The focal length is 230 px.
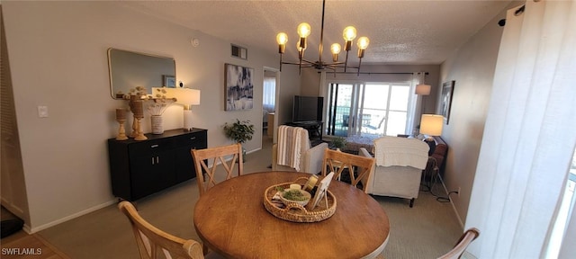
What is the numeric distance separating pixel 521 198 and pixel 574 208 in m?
0.38

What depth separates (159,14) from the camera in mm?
2980

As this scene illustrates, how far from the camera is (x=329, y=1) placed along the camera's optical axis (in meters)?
2.35

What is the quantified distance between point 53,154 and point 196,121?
183 cm

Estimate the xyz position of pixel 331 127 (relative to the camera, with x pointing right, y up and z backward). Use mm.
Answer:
(1439, 74, -7695)

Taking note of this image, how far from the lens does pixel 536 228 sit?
136cm

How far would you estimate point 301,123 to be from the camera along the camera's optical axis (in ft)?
22.2

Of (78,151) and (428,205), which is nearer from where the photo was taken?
(78,151)

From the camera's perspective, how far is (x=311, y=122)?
280 inches

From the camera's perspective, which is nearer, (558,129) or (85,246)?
(558,129)

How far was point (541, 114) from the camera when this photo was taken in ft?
4.63

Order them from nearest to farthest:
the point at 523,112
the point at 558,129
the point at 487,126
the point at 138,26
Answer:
the point at 558,129 < the point at 523,112 < the point at 487,126 < the point at 138,26

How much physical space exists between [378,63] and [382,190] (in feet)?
15.6

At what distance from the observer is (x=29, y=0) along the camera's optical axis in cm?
204

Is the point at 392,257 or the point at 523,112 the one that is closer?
the point at 523,112

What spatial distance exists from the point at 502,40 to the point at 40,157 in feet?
13.8

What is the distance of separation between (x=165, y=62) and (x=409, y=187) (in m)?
3.66

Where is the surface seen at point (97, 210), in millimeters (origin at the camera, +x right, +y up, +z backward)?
(-2154, -922, -2641)

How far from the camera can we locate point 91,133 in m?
2.56

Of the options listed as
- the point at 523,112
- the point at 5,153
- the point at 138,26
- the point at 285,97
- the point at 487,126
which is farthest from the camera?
the point at 285,97

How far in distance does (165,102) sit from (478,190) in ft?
11.6

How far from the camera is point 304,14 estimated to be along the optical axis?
273 cm

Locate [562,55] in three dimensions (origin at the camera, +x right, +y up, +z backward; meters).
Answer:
(1.51, 0.41, -1.28)
